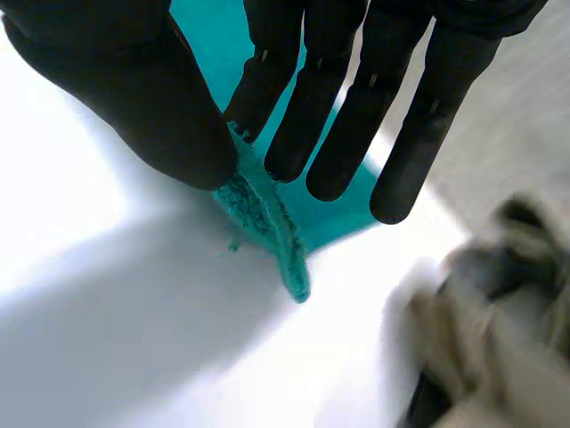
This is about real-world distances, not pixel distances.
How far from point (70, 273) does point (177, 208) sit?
6.6cm

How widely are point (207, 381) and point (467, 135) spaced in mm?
538

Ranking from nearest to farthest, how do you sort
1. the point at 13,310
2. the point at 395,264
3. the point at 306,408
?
1. the point at 13,310
2. the point at 306,408
3. the point at 395,264

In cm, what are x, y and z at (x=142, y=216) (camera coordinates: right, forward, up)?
(-7.4, 18.6, -0.3)

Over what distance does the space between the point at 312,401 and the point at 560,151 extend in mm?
502

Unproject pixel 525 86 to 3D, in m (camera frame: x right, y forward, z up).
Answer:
(0.342, 0.487, 0.175)

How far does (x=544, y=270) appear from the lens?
0.223 metres

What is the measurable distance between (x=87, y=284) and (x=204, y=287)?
56 mm

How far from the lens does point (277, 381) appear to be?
185mm

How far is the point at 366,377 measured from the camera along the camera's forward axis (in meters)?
0.228

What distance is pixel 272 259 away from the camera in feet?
0.752

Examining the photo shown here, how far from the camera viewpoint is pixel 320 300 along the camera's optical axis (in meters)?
0.242

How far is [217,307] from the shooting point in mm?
186

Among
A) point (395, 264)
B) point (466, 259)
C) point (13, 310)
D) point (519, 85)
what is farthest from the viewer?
point (519, 85)

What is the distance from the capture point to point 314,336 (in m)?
0.220

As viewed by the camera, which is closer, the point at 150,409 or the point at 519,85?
the point at 150,409

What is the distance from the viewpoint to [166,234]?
189 millimetres

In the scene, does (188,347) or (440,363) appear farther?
(440,363)

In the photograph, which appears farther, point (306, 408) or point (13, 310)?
point (306, 408)

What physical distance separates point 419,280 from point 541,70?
1.174 ft

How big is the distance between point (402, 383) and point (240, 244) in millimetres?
154

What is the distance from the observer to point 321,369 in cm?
20.9

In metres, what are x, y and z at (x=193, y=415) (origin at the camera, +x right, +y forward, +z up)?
(-0.038, 0.150, -0.088)
